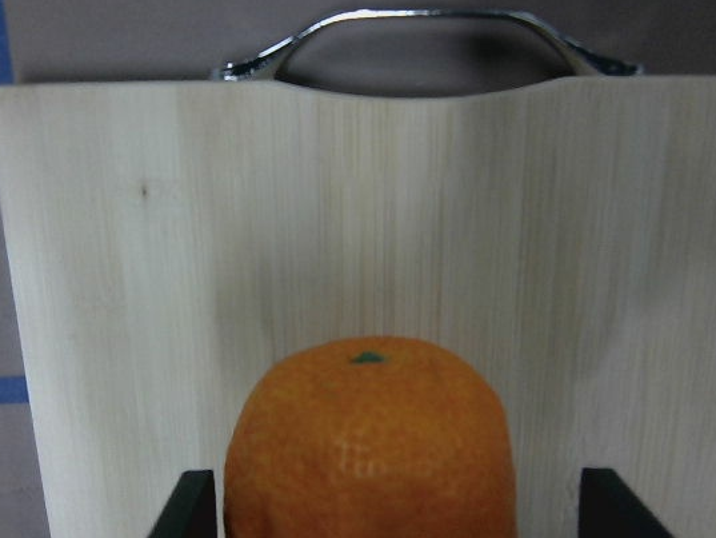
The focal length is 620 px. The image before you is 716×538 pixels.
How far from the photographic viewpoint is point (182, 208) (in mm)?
174

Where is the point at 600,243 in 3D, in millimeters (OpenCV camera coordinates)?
(68, -7, 175)

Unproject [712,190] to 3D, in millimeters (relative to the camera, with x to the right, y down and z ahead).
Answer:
(97, -22, 171)

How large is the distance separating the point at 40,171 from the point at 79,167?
1.1cm

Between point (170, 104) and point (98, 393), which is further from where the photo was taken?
point (98, 393)

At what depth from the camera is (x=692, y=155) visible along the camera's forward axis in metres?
0.169

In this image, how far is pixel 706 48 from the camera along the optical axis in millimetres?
175

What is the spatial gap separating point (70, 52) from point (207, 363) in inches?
3.91

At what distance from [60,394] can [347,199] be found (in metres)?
0.108

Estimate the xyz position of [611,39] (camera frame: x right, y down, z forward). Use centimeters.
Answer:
(7.1, -6.4, 17.5)

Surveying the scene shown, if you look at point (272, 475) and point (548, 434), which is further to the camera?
point (548, 434)

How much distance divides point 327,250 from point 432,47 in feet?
0.211

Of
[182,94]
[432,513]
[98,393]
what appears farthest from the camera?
[98,393]

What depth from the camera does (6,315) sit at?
0.198m

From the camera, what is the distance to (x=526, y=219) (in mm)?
173

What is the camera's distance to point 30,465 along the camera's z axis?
21.1 cm

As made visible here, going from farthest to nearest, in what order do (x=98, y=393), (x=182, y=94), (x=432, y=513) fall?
(x=98, y=393)
(x=182, y=94)
(x=432, y=513)

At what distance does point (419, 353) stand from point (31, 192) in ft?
0.387

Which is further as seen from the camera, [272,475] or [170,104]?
[170,104]

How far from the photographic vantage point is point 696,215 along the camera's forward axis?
173 mm

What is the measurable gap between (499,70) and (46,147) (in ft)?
0.424

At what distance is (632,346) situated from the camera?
0.599 feet

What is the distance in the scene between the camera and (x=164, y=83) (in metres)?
0.167
